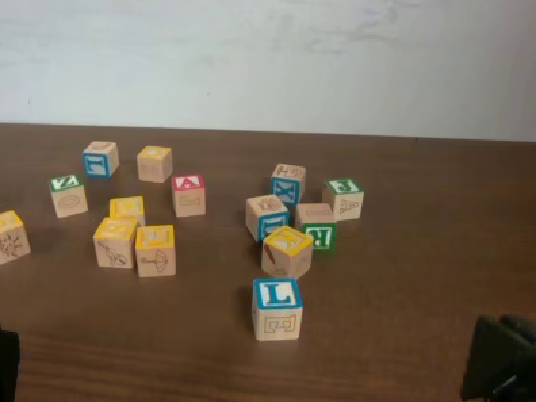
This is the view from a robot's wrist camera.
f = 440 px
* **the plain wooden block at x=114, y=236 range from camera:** 14 in.
